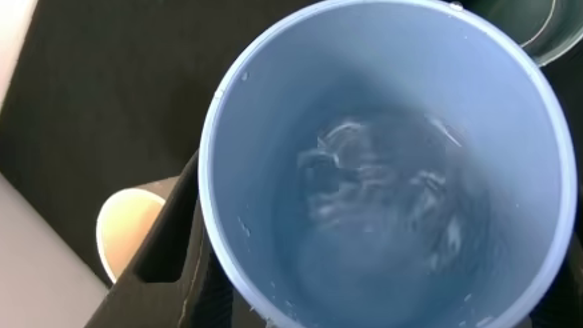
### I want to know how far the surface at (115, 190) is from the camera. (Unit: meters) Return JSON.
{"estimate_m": 0.419}

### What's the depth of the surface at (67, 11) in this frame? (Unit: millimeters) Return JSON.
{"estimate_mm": 395}

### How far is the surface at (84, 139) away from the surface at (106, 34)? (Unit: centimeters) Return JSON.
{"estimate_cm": 10.5}

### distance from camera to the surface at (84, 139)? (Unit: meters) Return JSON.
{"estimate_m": 0.424}

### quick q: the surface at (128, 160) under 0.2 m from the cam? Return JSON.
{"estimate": false}

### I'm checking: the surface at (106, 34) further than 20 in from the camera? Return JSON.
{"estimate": false}

